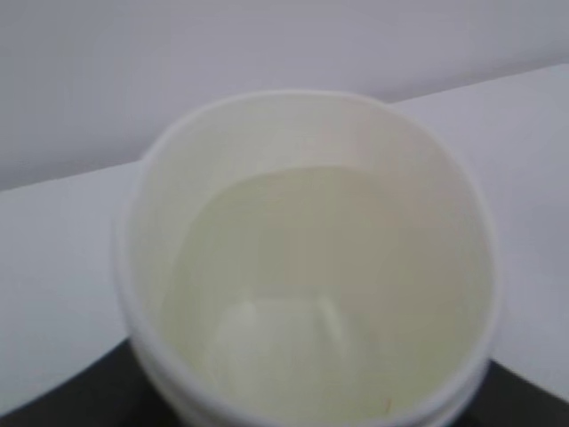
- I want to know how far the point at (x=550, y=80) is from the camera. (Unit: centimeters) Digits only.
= 39.4
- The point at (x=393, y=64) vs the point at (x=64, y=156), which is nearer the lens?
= point at (x=64, y=156)
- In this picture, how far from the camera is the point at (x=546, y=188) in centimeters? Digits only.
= 26.5
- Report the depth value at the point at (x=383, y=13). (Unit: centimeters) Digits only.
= 34.0
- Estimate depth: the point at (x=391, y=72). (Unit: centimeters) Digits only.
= 37.5
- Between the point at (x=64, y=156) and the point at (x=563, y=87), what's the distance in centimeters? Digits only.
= 40.9
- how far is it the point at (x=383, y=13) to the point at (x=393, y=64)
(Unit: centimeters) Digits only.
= 4.5
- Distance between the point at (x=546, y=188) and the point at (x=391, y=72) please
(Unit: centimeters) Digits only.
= 16.3
